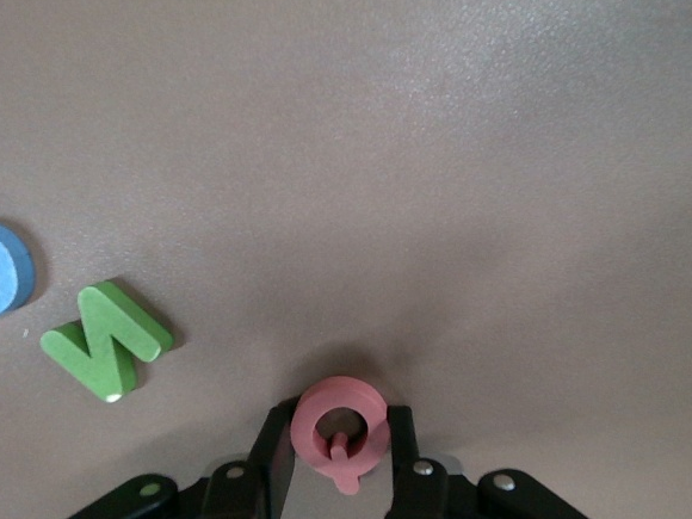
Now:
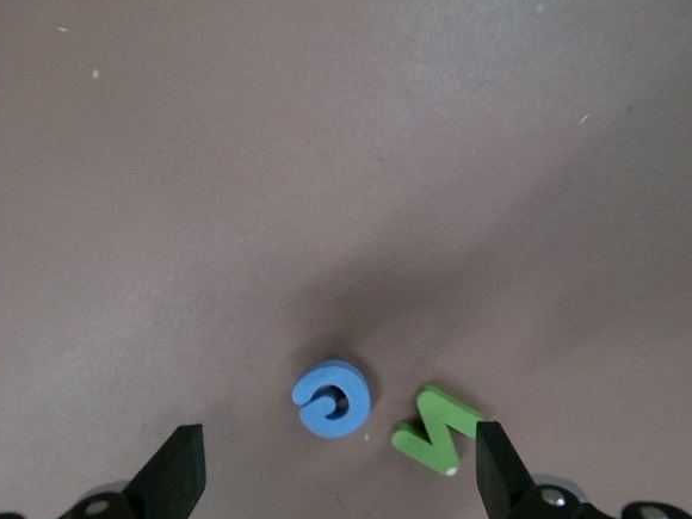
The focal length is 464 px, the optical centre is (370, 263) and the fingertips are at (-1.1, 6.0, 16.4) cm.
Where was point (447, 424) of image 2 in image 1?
[113, 335]
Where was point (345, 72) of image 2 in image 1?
out of view
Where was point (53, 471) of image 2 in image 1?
out of view
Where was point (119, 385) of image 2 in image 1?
out of view
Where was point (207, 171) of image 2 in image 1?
out of view
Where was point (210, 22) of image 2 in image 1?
out of view
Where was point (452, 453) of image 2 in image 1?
[115, 375]
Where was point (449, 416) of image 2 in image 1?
[116, 327]
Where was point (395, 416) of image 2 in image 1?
[66, 318]
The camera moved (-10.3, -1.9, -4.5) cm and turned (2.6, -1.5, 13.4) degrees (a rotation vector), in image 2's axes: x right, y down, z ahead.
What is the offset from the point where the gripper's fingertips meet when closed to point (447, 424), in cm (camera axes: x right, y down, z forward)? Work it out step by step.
Same point in image 1: (113, 335)
Lens distortion: small
Corrected for the turn = (113, 335) rotated by (-2.6, 1.5, -13.4) degrees = (152, 412)
Shift in x = 152 - 447 = -295 px
Pixels from centre = 152 - 370 = -218 px
Depth = (focal length * move right - pixels from centre * move ahead) / shift = (464 * (-10.3) - (-218) * (-4.5)) / (-295) = (-4779.2 - 981) / (-295) = -5760.2 / (-295) = 19.5 cm
Right of the camera = (x - centre x) * depth / focal length = (447 - 370) * 19.5 / 464 = 3.2 cm
Down from the camera = (y - centre y) * depth / focal length = (424 - 263) * 19.5 / 464 = 6.8 cm
From the fingertips = (right, down, depth) - fingertips = (3.2, 6.8, 19.5) - (-1.1, 6.0, 16.4) = (4.3, 0.8, 3.1) cm
If I closed now, would that point be between the fingertips? no
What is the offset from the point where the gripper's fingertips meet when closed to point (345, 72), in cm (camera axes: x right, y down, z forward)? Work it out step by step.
Same point in image 1: out of view, so can't triangulate
Estimated depth ≈ 18.1 cm
Right of the camera = (x - centre x) * depth / focal length = (345 - 370) * 18.1 / 464 = -1.0 cm
Down from the camera = (y - centre y) * depth / focal length = (72 - 263) * 18.1 / 464 = -7.5 cm
From the fingertips = (right, down, depth) - fingertips = (-1.0, -7.5, 18.1) - (-1.1, 6.0, 16.4) = (0.1, -13.5, 1.7) cm
If I closed now, would that point be between the fingertips? no
